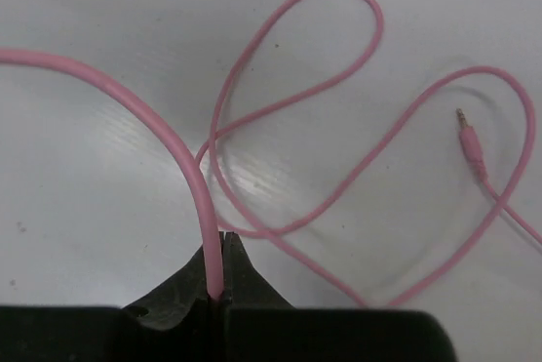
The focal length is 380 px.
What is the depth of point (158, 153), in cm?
27.0
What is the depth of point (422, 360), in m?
0.031
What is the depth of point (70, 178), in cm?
27.7
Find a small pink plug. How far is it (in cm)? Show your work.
Position in the image: (471, 146)
Opposite edges: (458, 108), (482, 180)
Apparent size = sqrt((482 - 458)^2 + (180 - 108)^2) = 76 px
True size: about 4.9 cm
Distance from the camera = focal length * true size / apparent size = 380 * 4.9 / 76 = 24.5 cm
